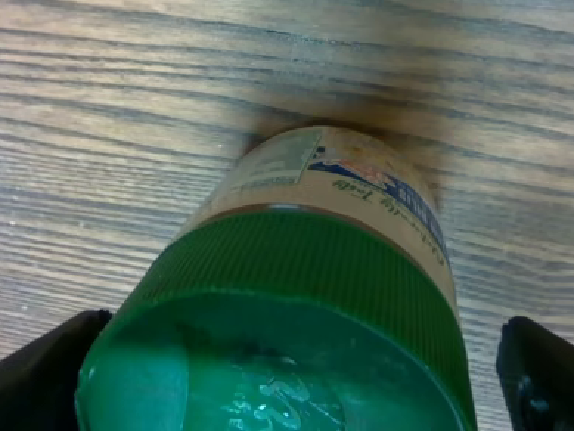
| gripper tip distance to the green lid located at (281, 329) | 3.0 centimeters |
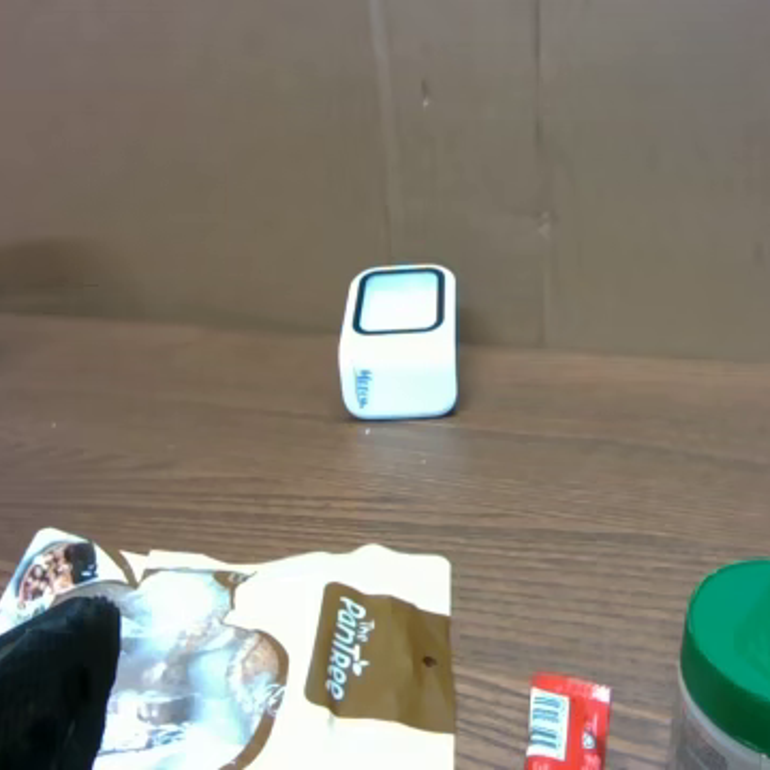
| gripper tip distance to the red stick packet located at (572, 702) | 22.6 centimeters |
